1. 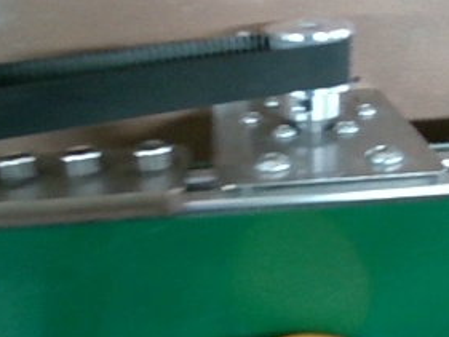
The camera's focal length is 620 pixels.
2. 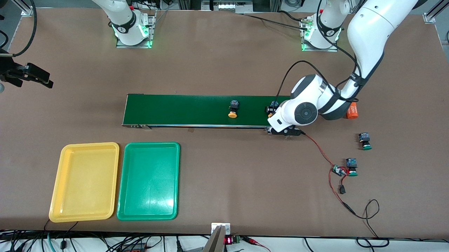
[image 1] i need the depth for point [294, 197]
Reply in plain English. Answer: Roughly 12.7 centimetres from the viewpoint.
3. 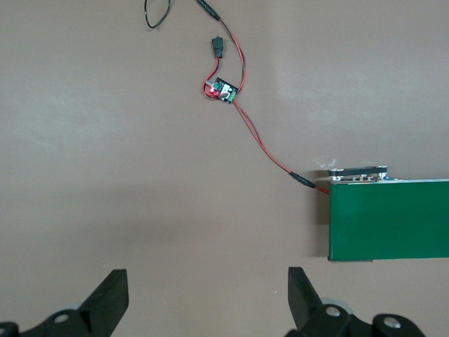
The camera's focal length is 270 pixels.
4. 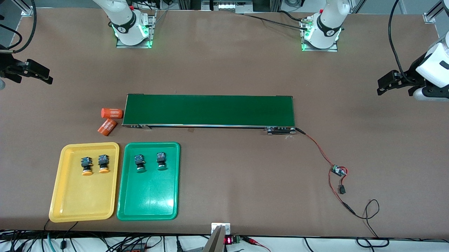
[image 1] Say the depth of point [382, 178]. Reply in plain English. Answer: Looks like 12.8 centimetres.
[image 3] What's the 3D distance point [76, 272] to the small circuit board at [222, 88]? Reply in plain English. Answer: I'd say 51.6 centimetres.
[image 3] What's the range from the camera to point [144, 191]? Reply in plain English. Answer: 58.1 centimetres.
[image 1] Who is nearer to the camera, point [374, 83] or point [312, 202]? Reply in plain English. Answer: That's point [312, 202].
